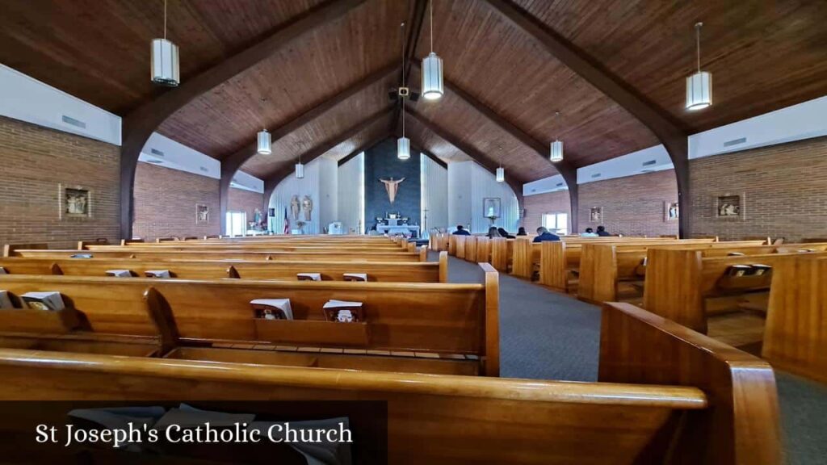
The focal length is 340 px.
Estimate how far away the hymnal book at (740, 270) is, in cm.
251.2
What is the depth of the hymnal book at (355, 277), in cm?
181.5
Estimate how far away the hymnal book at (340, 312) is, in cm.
131.5
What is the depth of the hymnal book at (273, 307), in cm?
134.0
